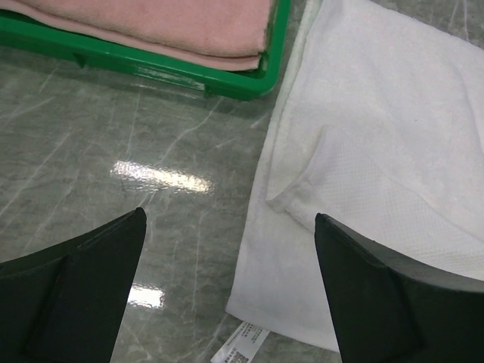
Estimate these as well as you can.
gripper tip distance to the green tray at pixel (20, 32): 242 millimetres
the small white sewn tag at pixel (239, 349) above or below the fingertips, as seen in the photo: Below
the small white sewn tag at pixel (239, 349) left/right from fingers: Right: 5 millimetres
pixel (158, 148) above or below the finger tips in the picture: Above
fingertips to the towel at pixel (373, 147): 248 millimetres
